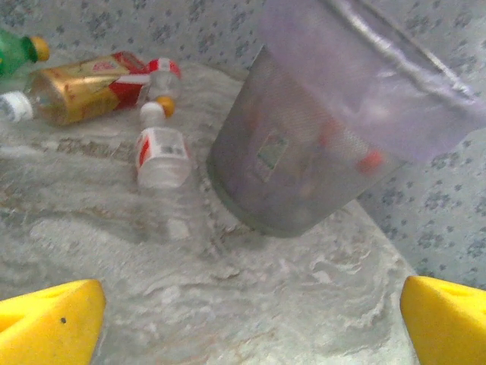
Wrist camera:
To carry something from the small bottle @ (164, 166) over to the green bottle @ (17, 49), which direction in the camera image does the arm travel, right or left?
Left.

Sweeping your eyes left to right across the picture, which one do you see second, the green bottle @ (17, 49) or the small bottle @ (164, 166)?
The small bottle.

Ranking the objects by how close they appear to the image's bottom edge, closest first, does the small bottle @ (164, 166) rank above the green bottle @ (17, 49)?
Yes.

